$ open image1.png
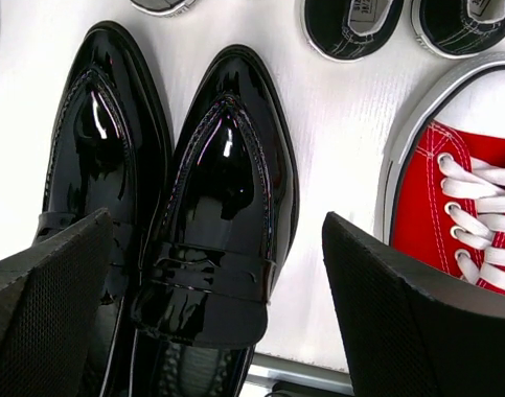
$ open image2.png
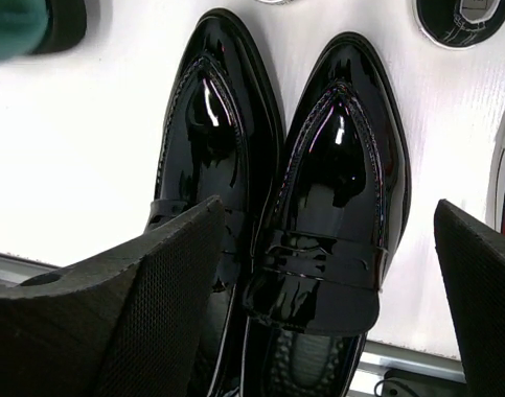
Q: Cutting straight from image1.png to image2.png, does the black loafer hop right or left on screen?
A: right
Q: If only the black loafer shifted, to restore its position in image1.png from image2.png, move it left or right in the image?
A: left
